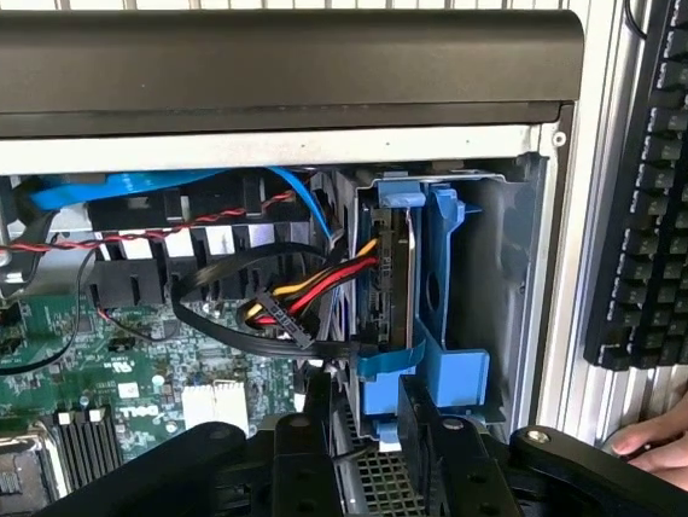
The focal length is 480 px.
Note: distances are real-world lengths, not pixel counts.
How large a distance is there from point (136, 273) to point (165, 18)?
0.131 m

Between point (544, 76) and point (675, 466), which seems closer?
point (544, 76)

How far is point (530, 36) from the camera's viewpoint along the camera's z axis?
0.154 metres

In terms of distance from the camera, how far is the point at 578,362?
403 mm

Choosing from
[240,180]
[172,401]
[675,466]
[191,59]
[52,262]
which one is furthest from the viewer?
[675,466]

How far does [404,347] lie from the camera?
0.663 feet

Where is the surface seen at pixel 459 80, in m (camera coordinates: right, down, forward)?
(0.037, -0.058, 0.154)

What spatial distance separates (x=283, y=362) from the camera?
1.119ft

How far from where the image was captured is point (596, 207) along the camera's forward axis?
366 millimetres

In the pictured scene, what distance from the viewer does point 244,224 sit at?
0.221 meters

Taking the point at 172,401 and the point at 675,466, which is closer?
the point at 172,401

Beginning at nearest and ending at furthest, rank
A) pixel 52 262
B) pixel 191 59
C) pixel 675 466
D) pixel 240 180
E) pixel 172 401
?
pixel 191 59
pixel 240 180
pixel 52 262
pixel 172 401
pixel 675 466

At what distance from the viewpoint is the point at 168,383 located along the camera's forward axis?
33.3 centimetres

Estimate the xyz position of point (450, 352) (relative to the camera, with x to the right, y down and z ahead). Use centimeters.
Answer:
(4.5, 4.0, 20.4)

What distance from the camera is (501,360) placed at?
21.7 centimetres

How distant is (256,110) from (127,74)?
4.0cm

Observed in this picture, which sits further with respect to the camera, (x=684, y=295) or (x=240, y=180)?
(x=684, y=295)

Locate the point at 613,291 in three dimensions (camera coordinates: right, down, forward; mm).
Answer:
(203, 25, 361)

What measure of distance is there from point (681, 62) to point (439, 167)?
24.3 cm

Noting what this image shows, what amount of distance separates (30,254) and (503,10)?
186 millimetres

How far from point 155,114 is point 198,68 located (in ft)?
0.065

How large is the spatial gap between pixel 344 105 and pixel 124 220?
0.126 m

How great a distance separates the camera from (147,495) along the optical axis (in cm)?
8.0
